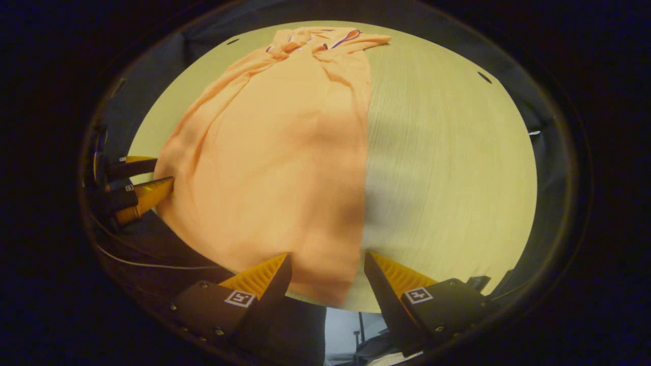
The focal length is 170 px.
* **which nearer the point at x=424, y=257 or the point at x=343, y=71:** the point at x=424, y=257
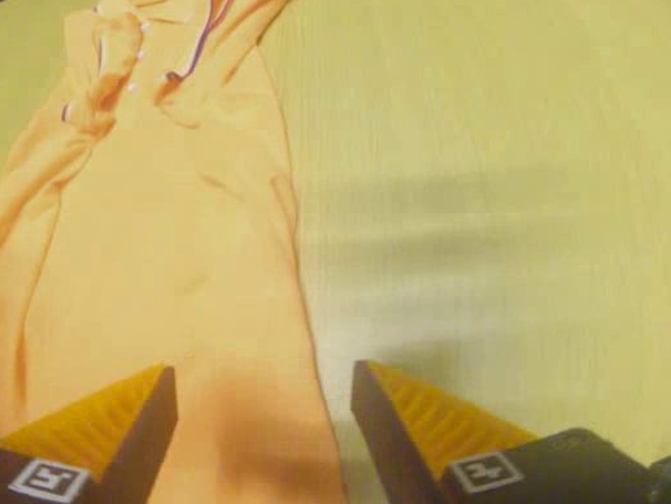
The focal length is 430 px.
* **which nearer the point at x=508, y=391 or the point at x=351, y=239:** the point at x=508, y=391
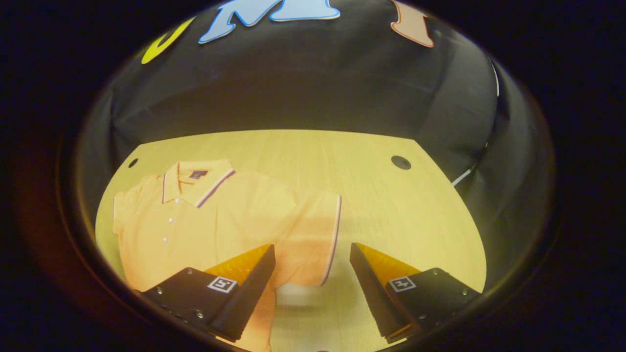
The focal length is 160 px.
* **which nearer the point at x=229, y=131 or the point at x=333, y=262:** the point at x=333, y=262
